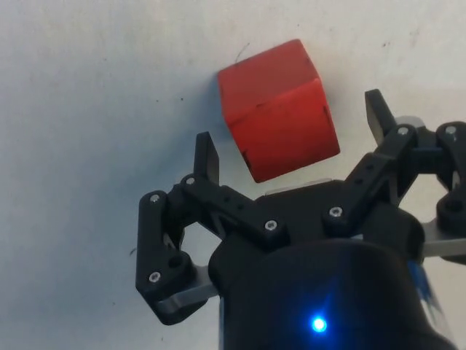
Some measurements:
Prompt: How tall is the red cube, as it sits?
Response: As it sits, the red cube is 5.2 cm tall.

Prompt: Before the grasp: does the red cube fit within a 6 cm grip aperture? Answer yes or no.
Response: Yes.

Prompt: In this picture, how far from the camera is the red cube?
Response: Measured from the camera, the red cube is 21.4 cm away.

